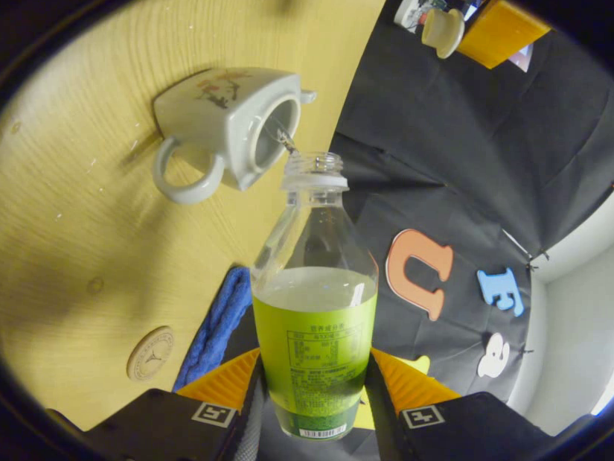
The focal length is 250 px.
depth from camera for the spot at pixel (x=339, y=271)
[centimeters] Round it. The distance between the camera and the spot at pixel (x=339, y=271) comes out to 10 cm.
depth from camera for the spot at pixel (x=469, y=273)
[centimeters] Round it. The distance between the camera and the spot at pixel (x=469, y=273) comes out to 81 cm.
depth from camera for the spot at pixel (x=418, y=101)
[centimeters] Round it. The distance between the camera and the spot at pixel (x=418, y=101) comes out to 64 cm.
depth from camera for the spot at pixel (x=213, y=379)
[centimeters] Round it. The distance between the camera and the spot at pixel (x=213, y=379) comes out to 9 cm.
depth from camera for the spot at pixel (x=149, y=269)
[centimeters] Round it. The distance between the camera and the spot at pixel (x=149, y=269) comes out to 17 cm.
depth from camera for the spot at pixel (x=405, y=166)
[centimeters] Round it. The distance between the camera and the spot at pixel (x=405, y=166) comes out to 76 cm.
